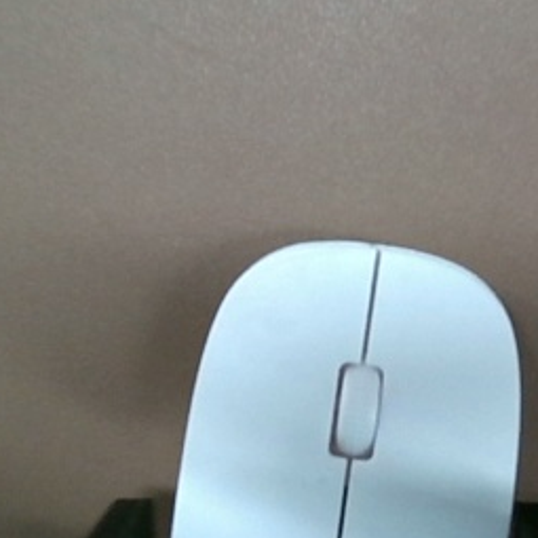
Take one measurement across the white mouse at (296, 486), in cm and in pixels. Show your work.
Real span ~ 6.0 cm
Endpoints: (179, 477), (511, 504)
Apparent span = sqrt((511 - 179)**2 + (504 - 477)**2) = 333 px
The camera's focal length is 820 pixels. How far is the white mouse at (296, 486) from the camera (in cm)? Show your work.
Depth = focal length * real span / apparent span = 820 * 6.0 / 333 = 14.8 cm
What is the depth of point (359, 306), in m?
0.146
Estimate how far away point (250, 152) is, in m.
0.154
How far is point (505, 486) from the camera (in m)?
0.144
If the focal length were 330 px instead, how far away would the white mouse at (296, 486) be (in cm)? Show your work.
Depth = focal length * real span / apparent span = 330 * 6.0 / 333 = 5.9 cm
